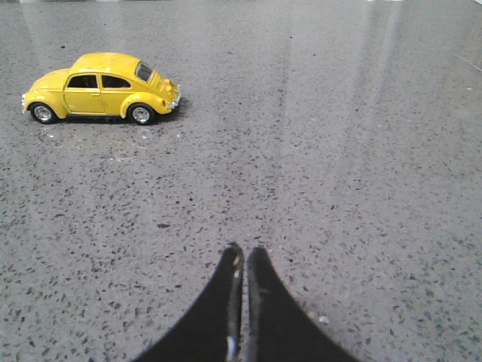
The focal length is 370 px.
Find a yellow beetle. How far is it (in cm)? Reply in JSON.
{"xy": [106, 83], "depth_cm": 25.6}
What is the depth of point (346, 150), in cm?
24.7
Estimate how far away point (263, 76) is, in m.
0.345
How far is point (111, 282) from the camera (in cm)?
16.2
